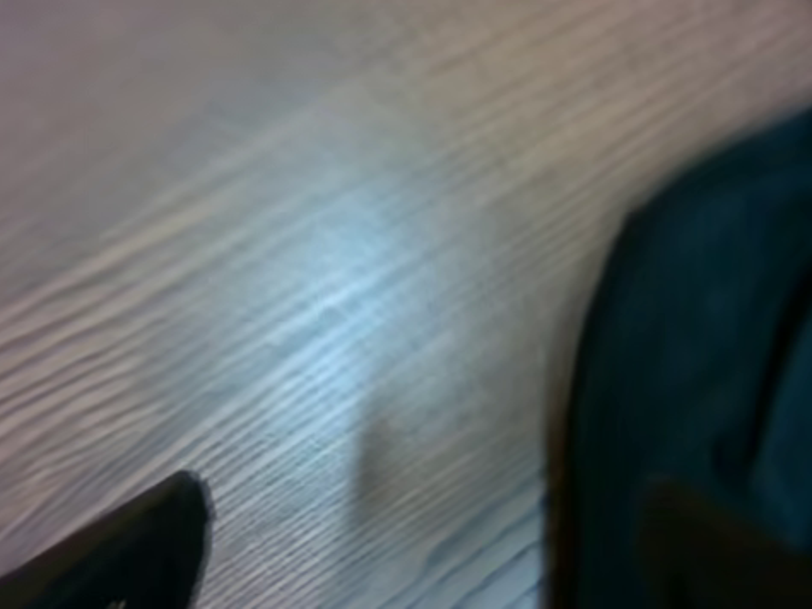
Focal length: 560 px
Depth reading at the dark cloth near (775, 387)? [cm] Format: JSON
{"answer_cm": 20}
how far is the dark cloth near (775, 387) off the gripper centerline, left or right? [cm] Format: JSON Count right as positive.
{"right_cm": 13}
